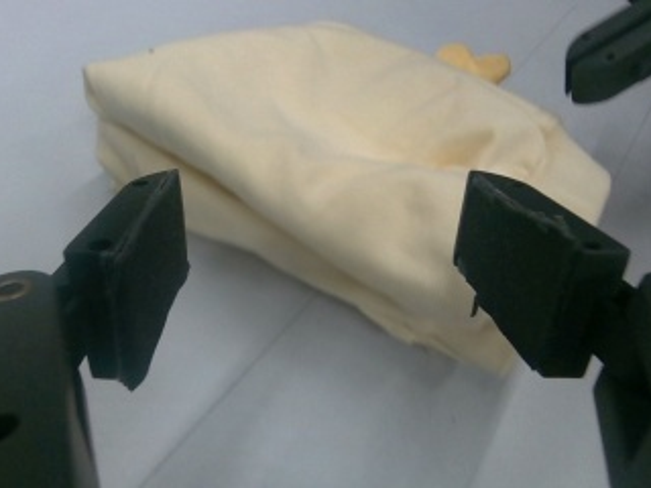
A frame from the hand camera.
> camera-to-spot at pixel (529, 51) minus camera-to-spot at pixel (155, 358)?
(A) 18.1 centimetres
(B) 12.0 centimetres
(A) 18.1 centimetres
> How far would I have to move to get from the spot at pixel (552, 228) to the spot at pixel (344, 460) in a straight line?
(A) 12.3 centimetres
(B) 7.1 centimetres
(A) 12.3 centimetres
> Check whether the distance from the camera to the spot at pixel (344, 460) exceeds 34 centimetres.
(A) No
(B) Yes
(A) No
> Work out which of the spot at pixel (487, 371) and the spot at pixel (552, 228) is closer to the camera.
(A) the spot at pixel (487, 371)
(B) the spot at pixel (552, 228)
(B) the spot at pixel (552, 228)
